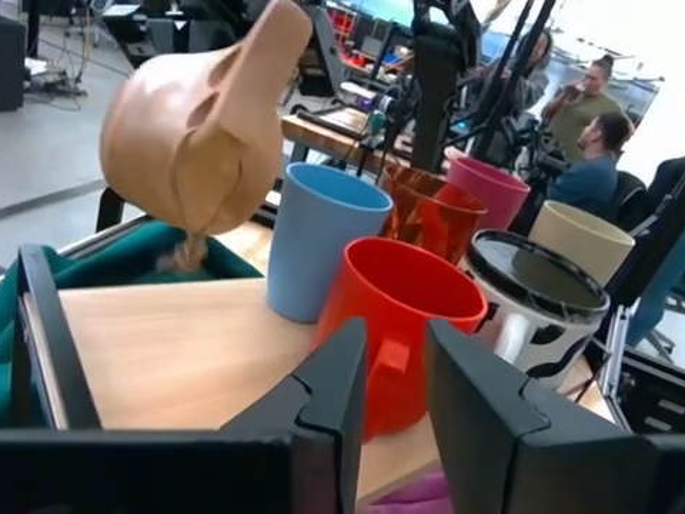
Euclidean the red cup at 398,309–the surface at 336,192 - 16 cm
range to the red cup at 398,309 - 22 cm
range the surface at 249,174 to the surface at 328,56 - 12 cm
